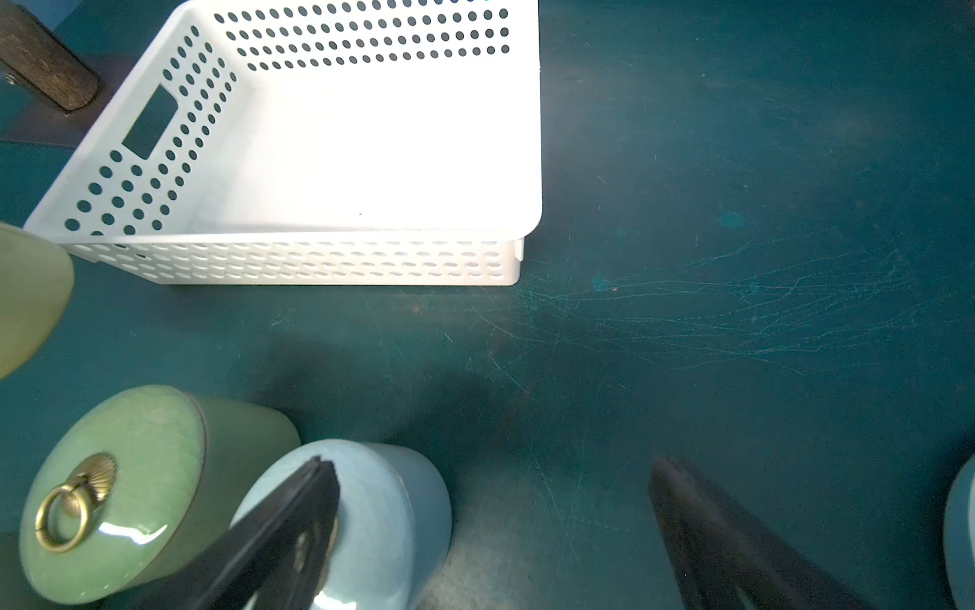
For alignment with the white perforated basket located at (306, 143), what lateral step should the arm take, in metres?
It's 0.191 m left.

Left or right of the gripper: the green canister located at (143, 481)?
Left for the green canister located at (143, 481).

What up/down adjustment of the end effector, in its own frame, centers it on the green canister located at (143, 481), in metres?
It's 0.049 m down in the gripper's frame.

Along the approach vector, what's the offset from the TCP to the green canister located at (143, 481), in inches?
Roughly 1.4 in.

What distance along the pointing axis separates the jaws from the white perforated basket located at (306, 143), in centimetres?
31.8 cm.

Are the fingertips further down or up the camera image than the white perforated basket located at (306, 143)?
The fingertips are further down in the camera image.

